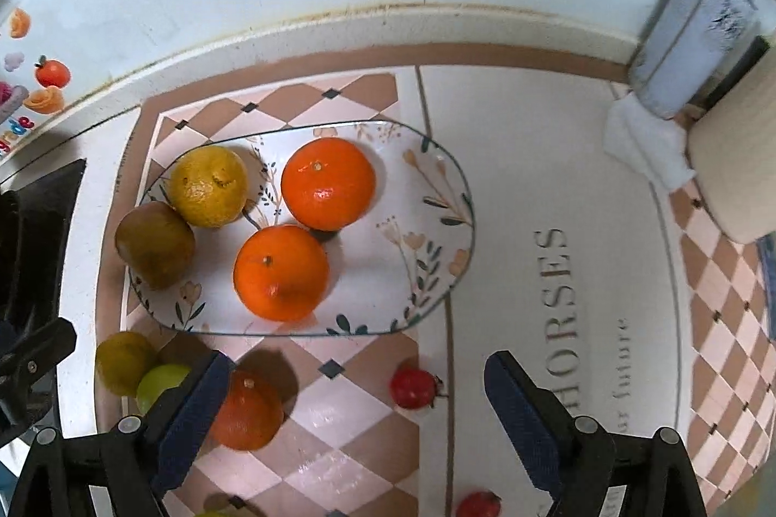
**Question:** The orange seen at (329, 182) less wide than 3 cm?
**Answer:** No

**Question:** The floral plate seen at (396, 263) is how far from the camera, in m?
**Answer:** About 0.237 m.

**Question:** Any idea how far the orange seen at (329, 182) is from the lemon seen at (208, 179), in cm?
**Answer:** About 8.5 cm apart.

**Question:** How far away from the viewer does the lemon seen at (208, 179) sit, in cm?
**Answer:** Approximately 21.1 cm.

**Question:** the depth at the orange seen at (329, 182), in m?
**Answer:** 0.207 m or so.

